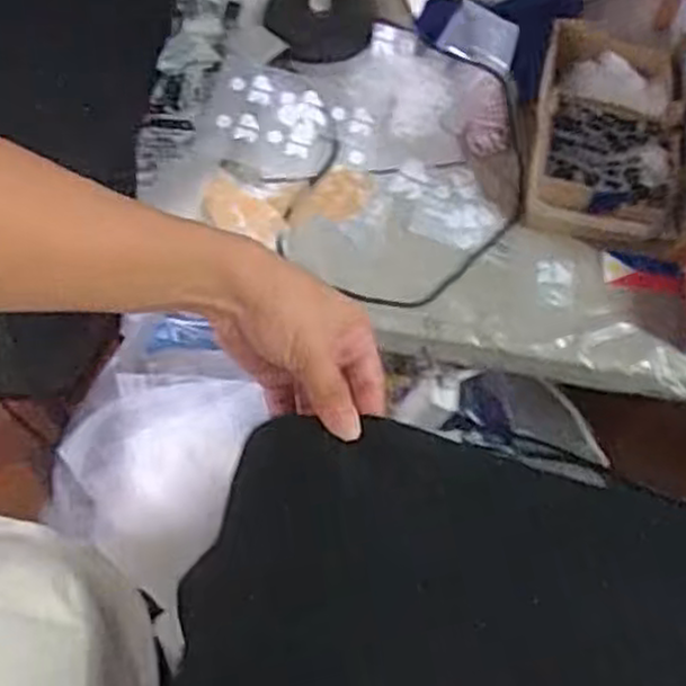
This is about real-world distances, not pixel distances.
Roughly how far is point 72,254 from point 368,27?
440 millimetres

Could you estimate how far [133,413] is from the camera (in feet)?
2.958

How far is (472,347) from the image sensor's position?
2.111 ft

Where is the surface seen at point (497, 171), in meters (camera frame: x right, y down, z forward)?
(0.133, -0.147, 0.689)

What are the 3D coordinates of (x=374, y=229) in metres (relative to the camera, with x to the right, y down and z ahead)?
(0.026, -0.095, 0.673)

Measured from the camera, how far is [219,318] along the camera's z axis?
49.3cm

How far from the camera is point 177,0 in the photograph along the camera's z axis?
78.3 centimetres

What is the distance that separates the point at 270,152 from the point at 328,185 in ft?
0.202

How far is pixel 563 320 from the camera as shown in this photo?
641 millimetres

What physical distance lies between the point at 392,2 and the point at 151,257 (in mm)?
515

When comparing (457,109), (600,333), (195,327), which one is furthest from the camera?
(195,327)

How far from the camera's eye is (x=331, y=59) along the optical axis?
748mm

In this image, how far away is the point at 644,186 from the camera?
657 mm

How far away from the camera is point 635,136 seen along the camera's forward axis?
0.657m

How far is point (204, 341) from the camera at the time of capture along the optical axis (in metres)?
0.851

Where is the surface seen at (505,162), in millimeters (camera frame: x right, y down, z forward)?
(139, -155, 686)

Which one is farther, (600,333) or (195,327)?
(195,327)

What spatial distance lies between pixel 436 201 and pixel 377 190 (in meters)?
0.051

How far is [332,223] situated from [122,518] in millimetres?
456

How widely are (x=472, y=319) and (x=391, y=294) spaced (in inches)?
2.61

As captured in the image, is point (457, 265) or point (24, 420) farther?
point (24, 420)

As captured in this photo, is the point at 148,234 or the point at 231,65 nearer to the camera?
the point at 148,234

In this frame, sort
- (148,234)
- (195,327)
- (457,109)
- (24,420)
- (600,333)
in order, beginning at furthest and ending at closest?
(24,420) → (195,327) → (457,109) → (600,333) → (148,234)
